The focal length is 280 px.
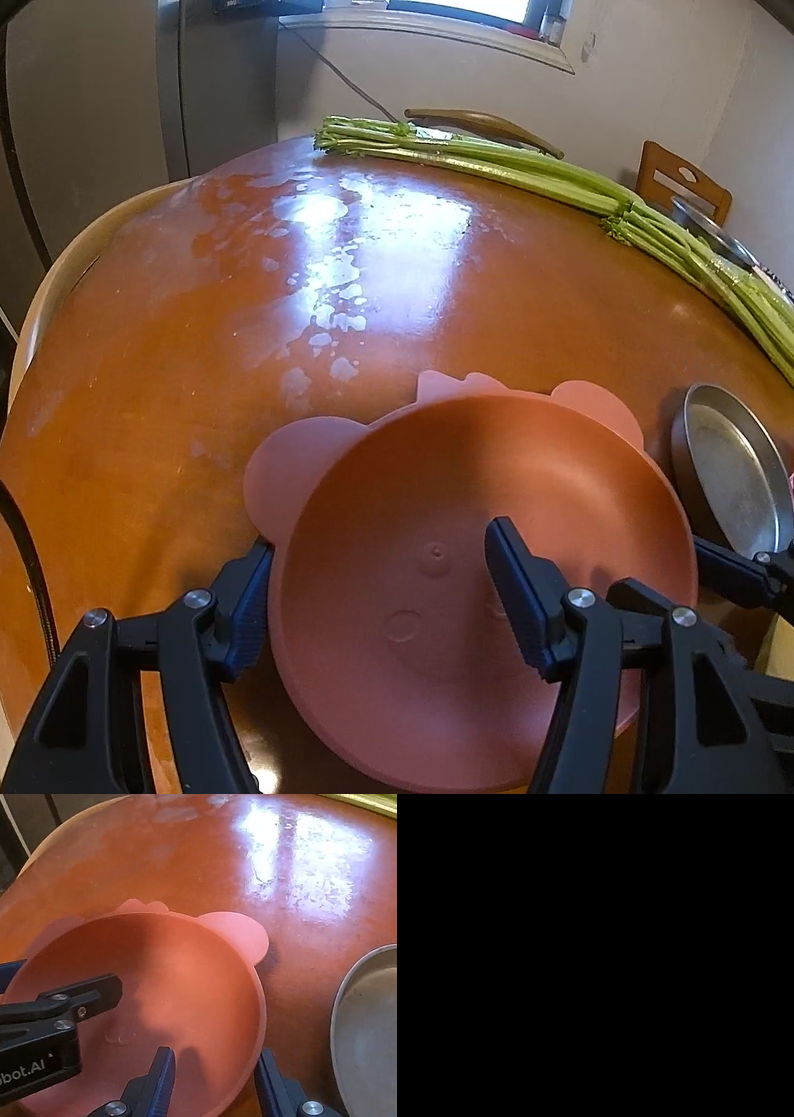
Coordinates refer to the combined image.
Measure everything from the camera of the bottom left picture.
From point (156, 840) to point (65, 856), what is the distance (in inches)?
4.83

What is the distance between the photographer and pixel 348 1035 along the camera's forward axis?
0.418 feet

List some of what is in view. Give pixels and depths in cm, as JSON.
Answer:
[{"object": "pink bowl", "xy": [140, 990], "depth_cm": 16.0}, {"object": "glossy round wooden table", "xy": [311, 864], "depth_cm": 23.0}]

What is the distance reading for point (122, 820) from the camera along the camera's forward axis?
349 millimetres

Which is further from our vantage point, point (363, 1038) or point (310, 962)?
point (310, 962)

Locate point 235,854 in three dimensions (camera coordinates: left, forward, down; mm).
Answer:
(-34, 251, -97)

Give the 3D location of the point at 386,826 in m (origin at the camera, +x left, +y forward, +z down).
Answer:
(-0.249, 0.284, -0.183)

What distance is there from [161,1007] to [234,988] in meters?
0.043

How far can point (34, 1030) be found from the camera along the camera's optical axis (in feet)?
0.261

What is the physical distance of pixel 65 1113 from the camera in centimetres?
11.1

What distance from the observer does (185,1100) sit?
0.382 ft

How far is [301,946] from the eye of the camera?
0.173 metres

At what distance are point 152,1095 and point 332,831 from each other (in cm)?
31.8

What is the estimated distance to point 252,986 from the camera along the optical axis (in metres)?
0.126

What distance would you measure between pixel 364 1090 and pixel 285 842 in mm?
235

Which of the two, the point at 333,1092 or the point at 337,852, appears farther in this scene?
the point at 337,852

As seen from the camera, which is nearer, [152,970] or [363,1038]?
[363,1038]

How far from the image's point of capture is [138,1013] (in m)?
0.153
